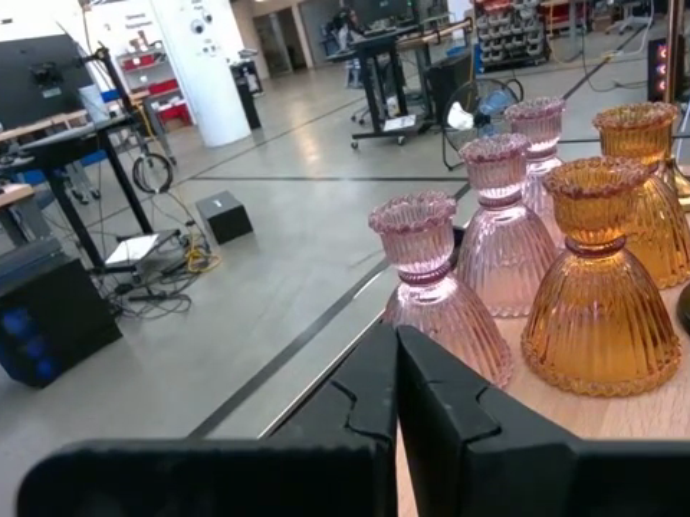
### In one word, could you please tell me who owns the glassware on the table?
Unknown

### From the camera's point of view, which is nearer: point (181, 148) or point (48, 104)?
point (48, 104)

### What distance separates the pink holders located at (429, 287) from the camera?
roughly 0.21 m

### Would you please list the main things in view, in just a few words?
Glass pieces, gripper, desks, screens, cables, pillar

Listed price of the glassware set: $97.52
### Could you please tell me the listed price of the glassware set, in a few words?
$97.52

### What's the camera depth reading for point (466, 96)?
roughly 3.25 m

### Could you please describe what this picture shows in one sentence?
Pink and amber ribbed glass pieces stand on a wooden surface in front of a dark gripper, with a large workspace of desks, screens and cables behind them.

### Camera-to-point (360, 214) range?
roughly 2.95 m

